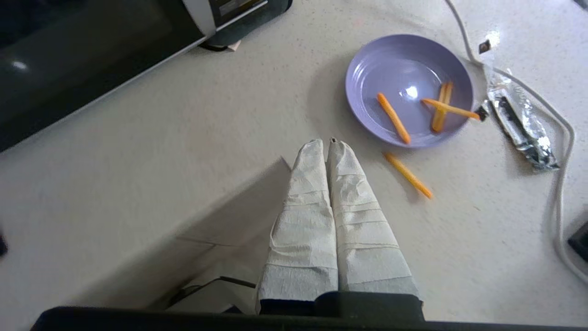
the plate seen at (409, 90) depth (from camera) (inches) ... 18.8
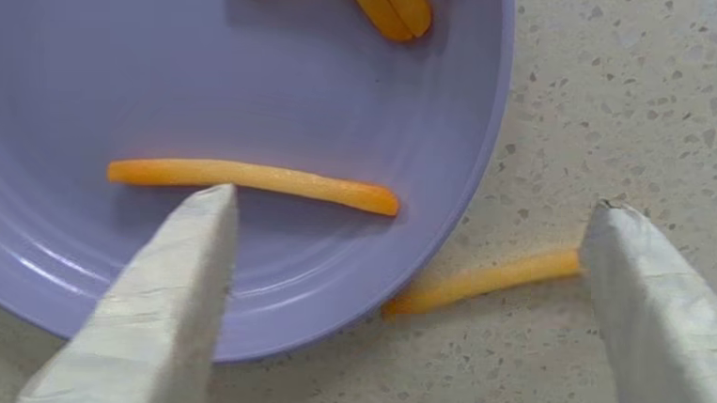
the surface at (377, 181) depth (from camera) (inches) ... 7.6
